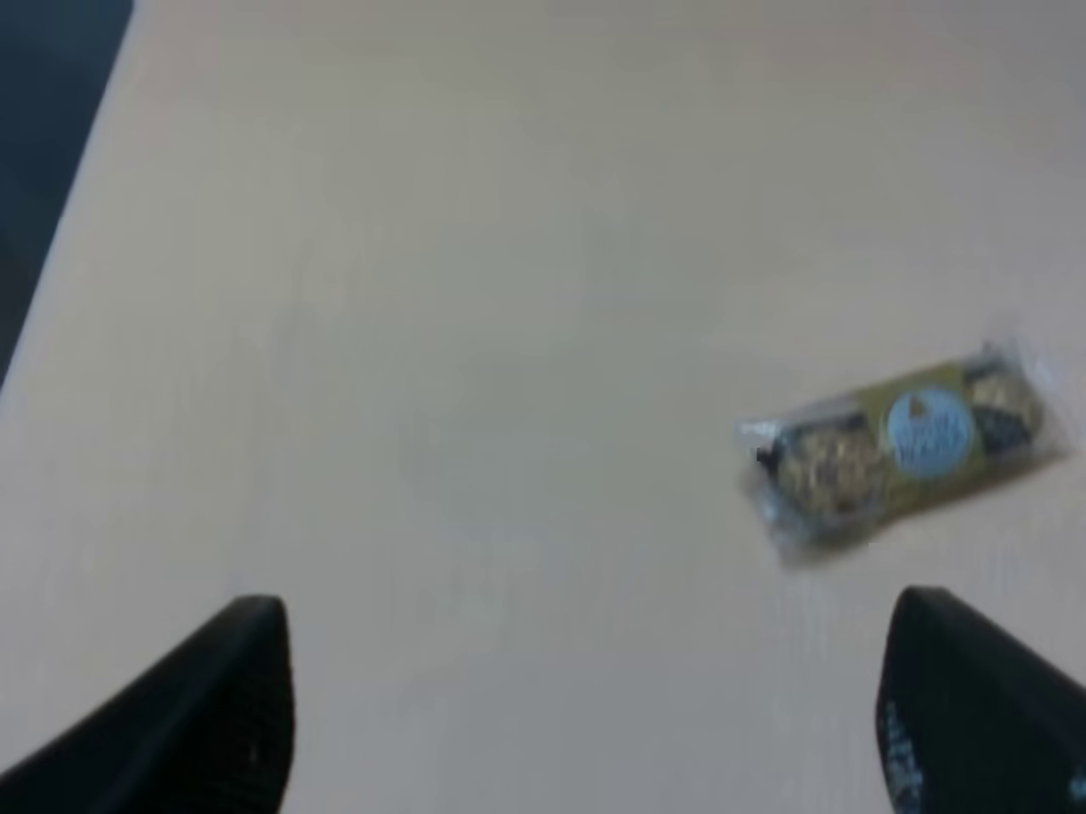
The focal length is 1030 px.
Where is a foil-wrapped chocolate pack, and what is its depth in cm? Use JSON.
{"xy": [900, 445], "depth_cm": 38.0}
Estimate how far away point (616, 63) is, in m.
0.539
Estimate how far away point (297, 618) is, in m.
0.369
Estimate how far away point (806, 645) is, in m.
0.369
